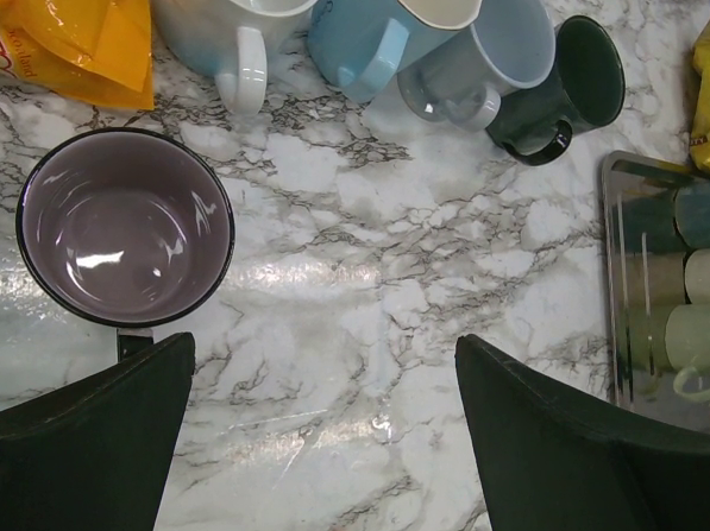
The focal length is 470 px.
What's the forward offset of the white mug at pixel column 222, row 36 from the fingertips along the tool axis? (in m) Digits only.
0.189
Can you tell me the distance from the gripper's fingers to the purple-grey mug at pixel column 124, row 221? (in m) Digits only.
0.188
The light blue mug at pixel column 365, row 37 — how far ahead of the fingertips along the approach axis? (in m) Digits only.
0.216
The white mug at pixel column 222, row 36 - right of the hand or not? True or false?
false
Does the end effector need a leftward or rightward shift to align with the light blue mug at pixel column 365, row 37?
right
